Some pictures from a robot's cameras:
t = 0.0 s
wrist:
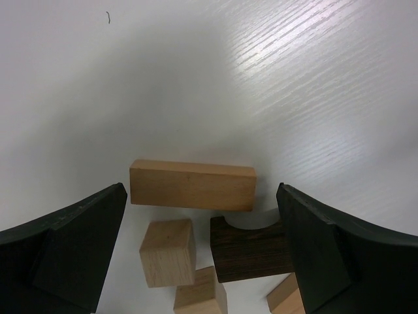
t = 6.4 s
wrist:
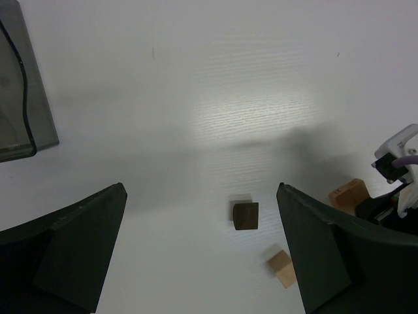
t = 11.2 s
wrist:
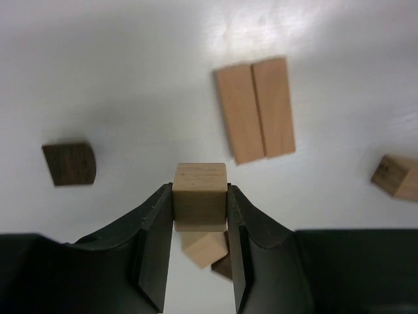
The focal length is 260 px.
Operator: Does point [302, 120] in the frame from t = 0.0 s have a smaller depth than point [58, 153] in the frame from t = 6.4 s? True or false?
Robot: true
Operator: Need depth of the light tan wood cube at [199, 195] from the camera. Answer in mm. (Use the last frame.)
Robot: 134 mm
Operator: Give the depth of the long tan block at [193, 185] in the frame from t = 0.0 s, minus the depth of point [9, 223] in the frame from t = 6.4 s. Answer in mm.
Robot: -140 mm
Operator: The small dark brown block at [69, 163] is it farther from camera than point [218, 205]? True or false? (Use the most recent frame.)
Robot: true
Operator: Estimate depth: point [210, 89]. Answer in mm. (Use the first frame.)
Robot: 145 mm
